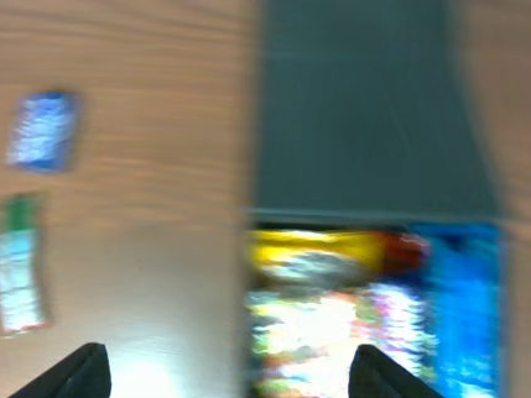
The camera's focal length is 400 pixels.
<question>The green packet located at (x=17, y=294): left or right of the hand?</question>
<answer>Left</answer>
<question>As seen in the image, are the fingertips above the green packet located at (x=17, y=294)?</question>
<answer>No</answer>
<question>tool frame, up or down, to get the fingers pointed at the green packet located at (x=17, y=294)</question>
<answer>Down</answer>
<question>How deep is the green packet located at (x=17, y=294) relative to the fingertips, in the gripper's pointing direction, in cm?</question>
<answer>Approximately 26.7cm</answer>
